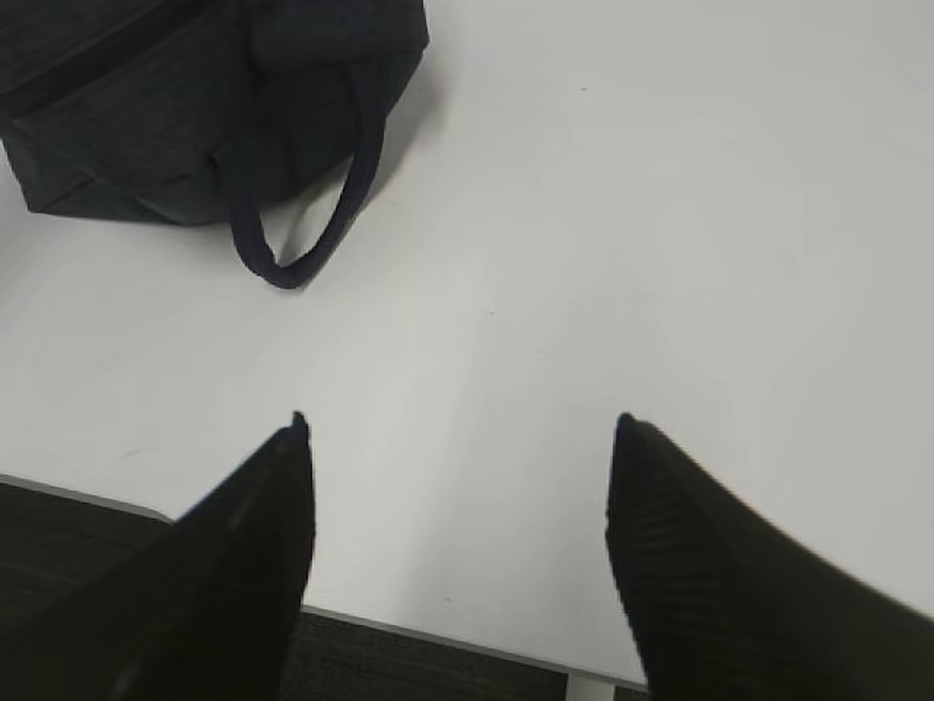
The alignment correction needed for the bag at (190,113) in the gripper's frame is twelve centimetres to the left and two centimetres up.
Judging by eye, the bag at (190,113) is thirty-three centimetres from the camera.
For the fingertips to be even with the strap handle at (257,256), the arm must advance twenty-seven centimetres.
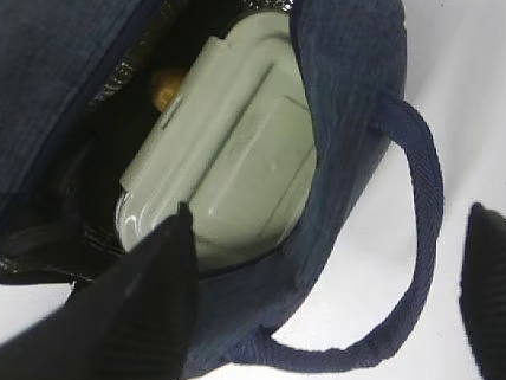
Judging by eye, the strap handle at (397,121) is twenty-six centimetres from the camera.
